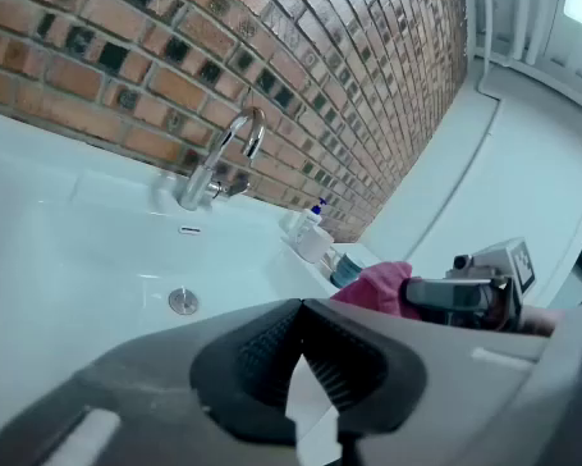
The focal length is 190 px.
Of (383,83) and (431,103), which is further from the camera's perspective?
(431,103)

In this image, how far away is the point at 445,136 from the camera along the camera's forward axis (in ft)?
3.71

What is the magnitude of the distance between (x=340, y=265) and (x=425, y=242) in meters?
1.05

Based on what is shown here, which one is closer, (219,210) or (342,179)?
(219,210)

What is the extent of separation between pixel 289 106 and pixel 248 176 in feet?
0.74

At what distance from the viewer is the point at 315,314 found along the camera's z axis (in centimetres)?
9.6

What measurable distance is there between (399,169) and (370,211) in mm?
362

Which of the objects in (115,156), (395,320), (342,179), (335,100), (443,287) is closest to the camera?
(395,320)

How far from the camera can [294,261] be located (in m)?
0.58

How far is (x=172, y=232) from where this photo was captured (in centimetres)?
36.2

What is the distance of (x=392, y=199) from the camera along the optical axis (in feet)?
4.49

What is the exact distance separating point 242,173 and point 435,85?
125.0cm

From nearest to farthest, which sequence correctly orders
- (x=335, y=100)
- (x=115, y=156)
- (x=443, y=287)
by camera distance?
(x=443, y=287) → (x=115, y=156) → (x=335, y=100)

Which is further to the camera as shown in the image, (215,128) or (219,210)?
(219,210)

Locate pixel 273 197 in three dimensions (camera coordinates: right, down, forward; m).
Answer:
(-0.061, -0.119, 0.645)

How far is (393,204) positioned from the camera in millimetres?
1363

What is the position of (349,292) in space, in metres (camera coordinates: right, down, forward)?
(0.060, 0.063, 0.196)

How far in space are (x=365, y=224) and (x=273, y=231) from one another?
996 mm

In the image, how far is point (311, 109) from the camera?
18.98 inches

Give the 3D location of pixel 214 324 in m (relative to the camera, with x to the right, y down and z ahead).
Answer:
(-0.033, 0.041, 0.080)

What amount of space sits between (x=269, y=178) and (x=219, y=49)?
37.6 cm

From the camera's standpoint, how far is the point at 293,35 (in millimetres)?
301

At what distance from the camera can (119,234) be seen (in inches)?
11.37
